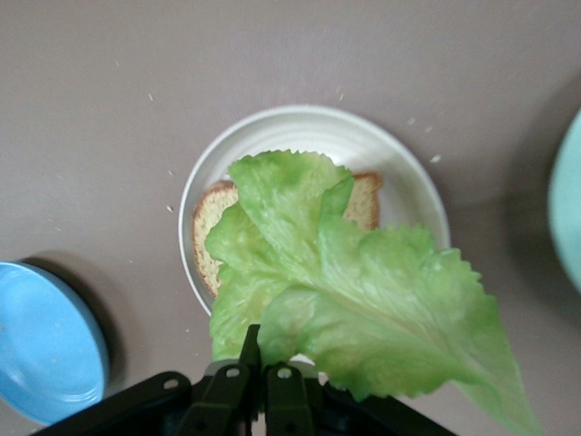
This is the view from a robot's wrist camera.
### Which is the more faraway one, the beige plate at pixel x=405, y=177 or the bread slice at pixel x=204, y=217?
(A) the bread slice
(B) the beige plate
A

### The lettuce leaf at pixel x=345, y=301 further away than the spot at pixel x=123, y=51?
(A) Yes
(B) No
B

### how far past the spot at pixel x=457, y=157 is the spot at pixel x=82, y=399, depth-wise
(A) 0.16 metres
(B) 0.11 metres
A

### The beige plate at pixel x=405, y=177 and the bread slice at pixel x=204, y=217: distance?
(A) 0.04 metres
(B) 0.08 metres
(C) 0.15 metres
C

### Work out which of the spot at pixel x=221, y=159 and the spot at pixel x=380, y=375 is closer to the camera.
(A) the spot at pixel x=221, y=159
(B) the spot at pixel x=380, y=375
B

### Give me the difference in range between the spot at pixel x=558, y=91 and the spot at pixel x=296, y=274, the first being farther.
(A) 0.07 metres
(B) 0.15 metres
A

### distance from the lettuce leaf at pixel x=345, y=301 to the spot at pixel x=123, y=51?
(A) 0.20 metres
(B) 0.41 metres
(C) 0.29 metres
C

